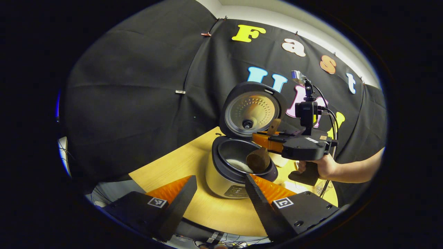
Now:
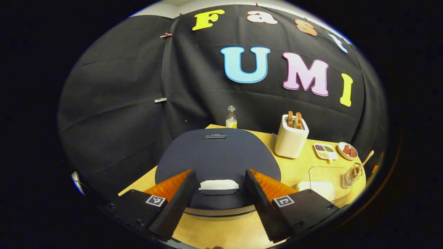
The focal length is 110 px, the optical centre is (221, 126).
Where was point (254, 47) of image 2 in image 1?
[276, 74]
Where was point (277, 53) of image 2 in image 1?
[292, 84]
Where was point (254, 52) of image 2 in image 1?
[274, 78]
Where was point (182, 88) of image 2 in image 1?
[203, 88]
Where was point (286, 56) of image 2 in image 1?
[297, 89]
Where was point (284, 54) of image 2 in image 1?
[296, 86]
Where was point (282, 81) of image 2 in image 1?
[286, 108]
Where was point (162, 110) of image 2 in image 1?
[178, 101]
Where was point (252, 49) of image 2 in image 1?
[273, 75]
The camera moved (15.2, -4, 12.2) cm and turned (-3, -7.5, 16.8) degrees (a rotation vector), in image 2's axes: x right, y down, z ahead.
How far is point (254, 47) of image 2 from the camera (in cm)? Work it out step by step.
Match in image 1: (276, 74)
Lens distortion: too large to triangulate
Depth ≈ 52.9 cm
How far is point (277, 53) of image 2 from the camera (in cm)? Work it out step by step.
Match in image 1: (292, 84)
Lens distortion: too large to triangulate
Depth ≈ 49.5 cm
